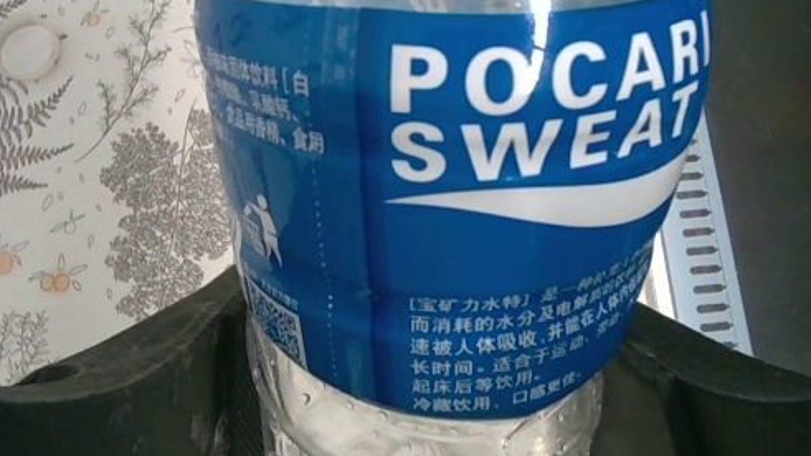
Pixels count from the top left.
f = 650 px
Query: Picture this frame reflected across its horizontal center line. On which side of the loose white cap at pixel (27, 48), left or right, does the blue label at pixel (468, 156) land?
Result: right
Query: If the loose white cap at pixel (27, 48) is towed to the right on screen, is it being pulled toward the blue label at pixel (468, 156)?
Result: yes
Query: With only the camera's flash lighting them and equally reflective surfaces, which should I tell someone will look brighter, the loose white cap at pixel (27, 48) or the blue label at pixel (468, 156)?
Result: the blue label
